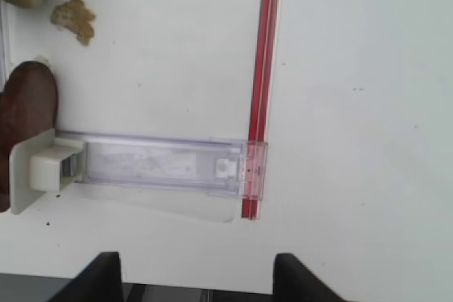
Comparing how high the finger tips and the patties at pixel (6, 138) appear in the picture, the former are lower.
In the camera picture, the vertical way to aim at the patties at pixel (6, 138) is up.
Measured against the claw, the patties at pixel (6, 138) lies left.
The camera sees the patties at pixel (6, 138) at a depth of 0.203m.
